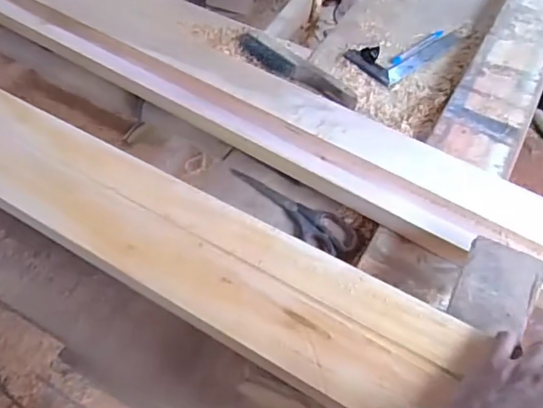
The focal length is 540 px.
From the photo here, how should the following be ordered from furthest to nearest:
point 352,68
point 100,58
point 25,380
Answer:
point 25,380 → point 352,68 → point 100,58

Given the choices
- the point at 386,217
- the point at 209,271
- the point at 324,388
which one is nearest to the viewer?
the point at 324,388

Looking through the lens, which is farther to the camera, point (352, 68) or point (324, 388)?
point (352, 68)

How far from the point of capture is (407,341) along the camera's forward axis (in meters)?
0.485

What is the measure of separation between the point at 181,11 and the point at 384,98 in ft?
1.459

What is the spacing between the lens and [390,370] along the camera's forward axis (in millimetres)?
466

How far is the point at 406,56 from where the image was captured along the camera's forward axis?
0.958 m

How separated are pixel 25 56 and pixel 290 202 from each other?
562mm

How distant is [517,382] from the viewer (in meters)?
0.430

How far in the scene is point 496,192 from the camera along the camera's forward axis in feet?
2.280

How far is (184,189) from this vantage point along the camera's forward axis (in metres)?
0.558

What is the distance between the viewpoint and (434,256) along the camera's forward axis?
2.195ft

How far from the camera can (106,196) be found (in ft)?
1.798

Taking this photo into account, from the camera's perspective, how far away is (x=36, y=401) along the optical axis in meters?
1.325

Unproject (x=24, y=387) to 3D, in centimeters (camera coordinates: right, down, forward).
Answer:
(-62.7, 46.4, 133.9)

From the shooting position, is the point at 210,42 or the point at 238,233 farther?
the point at 210,42

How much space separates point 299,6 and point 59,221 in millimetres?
740

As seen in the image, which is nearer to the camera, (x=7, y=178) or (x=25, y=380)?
(x=7, y=178)

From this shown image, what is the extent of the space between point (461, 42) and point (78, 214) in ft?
2.557

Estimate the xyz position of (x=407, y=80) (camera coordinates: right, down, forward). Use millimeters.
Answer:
(229, -209, 917)

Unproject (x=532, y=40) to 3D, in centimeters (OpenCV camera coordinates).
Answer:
(45.6, -28.7, 96.3)

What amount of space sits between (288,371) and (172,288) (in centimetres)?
13.2

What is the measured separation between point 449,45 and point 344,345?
0.710m
